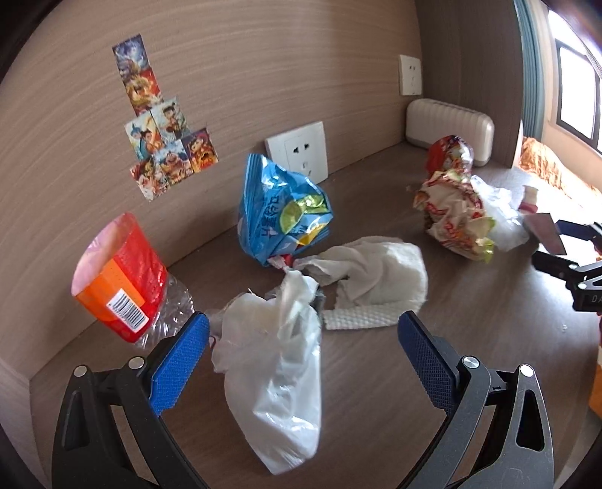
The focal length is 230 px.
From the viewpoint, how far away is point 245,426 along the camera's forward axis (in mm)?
97

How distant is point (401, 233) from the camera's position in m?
0.219

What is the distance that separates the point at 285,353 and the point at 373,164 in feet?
1.070

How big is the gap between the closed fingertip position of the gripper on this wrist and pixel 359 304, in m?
0.056

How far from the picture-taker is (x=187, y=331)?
9.0 cm

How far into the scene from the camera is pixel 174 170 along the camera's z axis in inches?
7.51

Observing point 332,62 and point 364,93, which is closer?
point 332,62

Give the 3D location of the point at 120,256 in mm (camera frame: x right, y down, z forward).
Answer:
(-105, 3, 105)

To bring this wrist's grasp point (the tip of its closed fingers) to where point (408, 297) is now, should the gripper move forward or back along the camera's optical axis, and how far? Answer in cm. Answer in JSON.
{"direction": "forward", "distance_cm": 2.2}

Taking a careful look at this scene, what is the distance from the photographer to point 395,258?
0.487 ft

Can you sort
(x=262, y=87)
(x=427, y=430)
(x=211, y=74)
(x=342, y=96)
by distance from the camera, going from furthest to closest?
(x=342, y=96)
(x=262, y=87)
(x=211, y=74)
(x=427, y=430)

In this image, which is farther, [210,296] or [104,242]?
[210,296]

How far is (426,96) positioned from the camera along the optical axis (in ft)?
1.219

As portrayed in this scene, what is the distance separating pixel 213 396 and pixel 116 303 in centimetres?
9.0

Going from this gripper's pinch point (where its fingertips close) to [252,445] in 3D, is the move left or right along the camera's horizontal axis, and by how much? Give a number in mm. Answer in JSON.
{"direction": "left", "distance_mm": 28}

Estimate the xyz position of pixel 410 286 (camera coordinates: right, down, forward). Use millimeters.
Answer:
(78, 25, 152)

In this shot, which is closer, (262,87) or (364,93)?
(262,87)

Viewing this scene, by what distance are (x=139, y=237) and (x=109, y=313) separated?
5.5cm

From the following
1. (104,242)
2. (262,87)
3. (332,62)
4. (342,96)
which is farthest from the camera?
(342,96)

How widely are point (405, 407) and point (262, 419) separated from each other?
86 millimetres

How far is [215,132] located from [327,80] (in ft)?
0.530

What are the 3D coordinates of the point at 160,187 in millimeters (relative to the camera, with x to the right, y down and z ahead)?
(-137, -62, 189)

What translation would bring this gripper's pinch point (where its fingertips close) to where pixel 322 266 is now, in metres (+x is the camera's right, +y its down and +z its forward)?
(0.016, -0.023, 0.042)

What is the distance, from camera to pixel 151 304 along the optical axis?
130 millimetres

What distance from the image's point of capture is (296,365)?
0.100 metres

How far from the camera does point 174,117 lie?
163mm

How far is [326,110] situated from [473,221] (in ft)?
0.733
